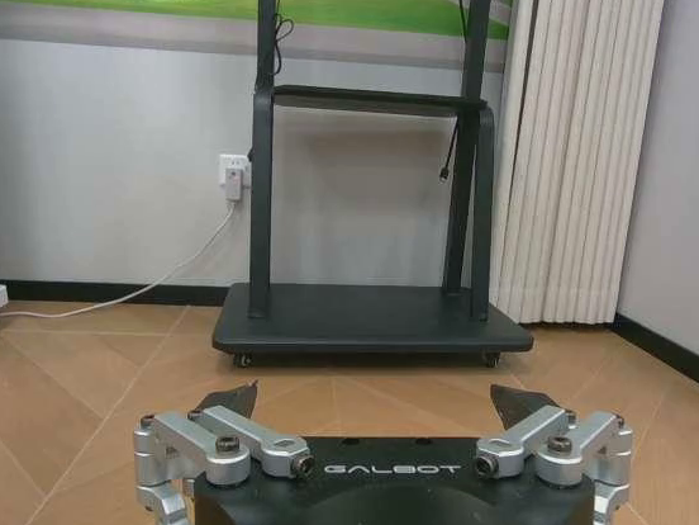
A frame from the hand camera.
1. The spot at x=50, y=58 — depth?
a) 2.24 m b) 0.72 m c) 0.41 m d) 1.27 m
d) 1.27 m
2. Of the spot at x=380, y=360 and the spot at x=323, y=241, which sits deeper in the scene?
a) the spot at x=380, y=360 b) the spot at x=323, y=241
b) the spot at x=323, y=241
3. Give the depth of the black TV stand seen at x=370, y=315 relative to the camera.
a) 1.86 m b) 1.17 m c) 4.71 m d) 2.96 m
b) 1.17 m
4. Estimate the camera's range to the spot at x=136, y=52.
a) 2.67 m b) 5.57 m c) 1.28 m d) 11.60 m
c) 1.28 m
5. i need the depth for the spot at x=683, y=387
a) 1.07 m b) 3.59 m c) 0.58 m d) 1.96 m
a) 1.07 m
